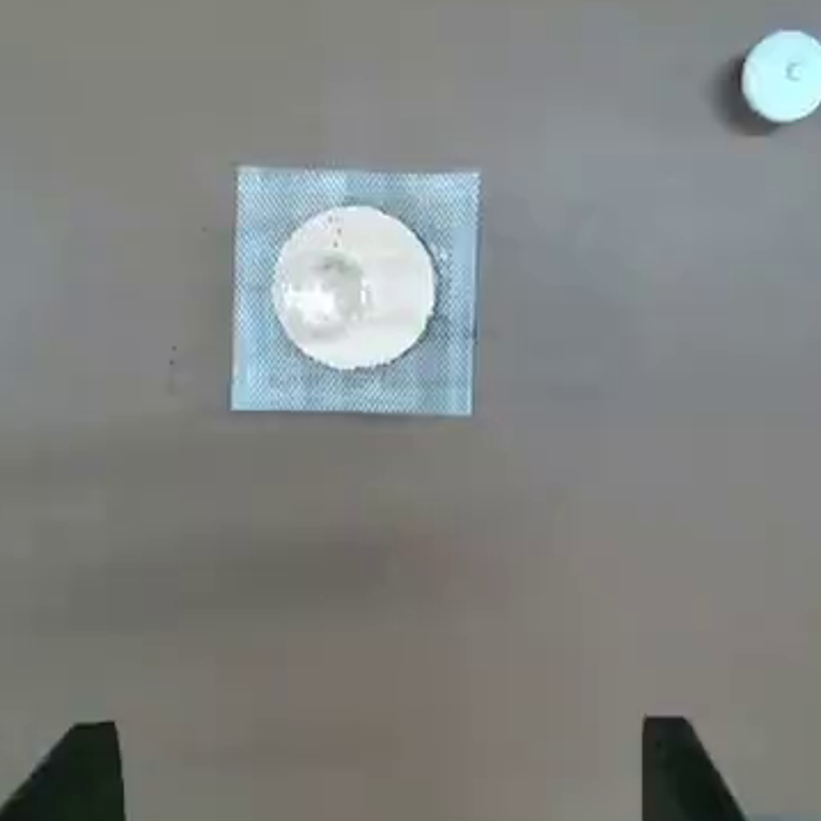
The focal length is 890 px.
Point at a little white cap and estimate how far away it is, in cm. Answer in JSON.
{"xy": [785, 72], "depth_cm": 52.5}
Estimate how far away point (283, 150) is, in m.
0.58
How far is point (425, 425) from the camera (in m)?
0.59
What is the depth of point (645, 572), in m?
0.60
